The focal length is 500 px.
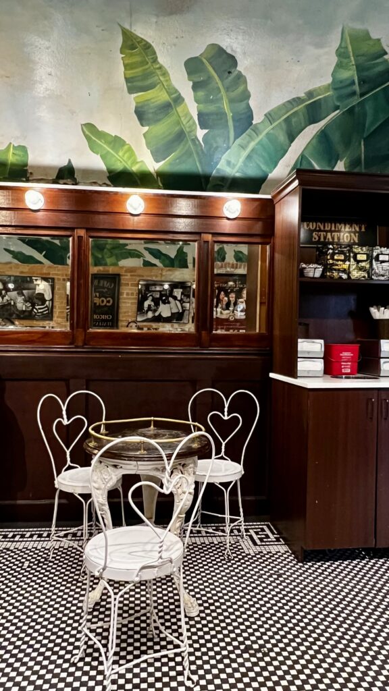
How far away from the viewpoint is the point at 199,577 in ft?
9.73

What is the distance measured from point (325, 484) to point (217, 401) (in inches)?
40.2

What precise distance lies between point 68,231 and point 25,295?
0.57 m

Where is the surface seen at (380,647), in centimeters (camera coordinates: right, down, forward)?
(87, 142, 233)

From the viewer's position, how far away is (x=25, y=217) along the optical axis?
144 inches

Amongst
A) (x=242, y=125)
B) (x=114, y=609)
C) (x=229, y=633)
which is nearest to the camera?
(x=114, y=609)

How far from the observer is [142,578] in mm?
1975

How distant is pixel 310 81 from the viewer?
12.5 feet

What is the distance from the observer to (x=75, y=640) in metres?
2.34

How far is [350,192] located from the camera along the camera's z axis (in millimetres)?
3385

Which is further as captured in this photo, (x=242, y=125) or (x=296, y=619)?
(x=242, y=125)

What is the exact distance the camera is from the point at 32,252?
3715mm

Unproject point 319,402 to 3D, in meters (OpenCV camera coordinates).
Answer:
(0.79, 0.36, 3.16)

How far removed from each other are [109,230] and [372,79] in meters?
2.37

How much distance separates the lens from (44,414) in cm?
368

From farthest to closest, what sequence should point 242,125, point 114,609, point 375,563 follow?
point 242,125
point 375,563
point 114,609

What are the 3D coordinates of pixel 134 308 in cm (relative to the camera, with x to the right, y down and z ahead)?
(-45, -28, 378)

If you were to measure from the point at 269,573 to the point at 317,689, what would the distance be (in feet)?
3.29

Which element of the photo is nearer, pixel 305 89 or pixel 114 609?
pixel 114 609

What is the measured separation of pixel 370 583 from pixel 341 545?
0.28 meters

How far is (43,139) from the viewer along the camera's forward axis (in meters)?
3.71

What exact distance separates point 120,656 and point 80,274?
2483 mm

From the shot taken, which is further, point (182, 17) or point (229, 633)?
point (182, 17)
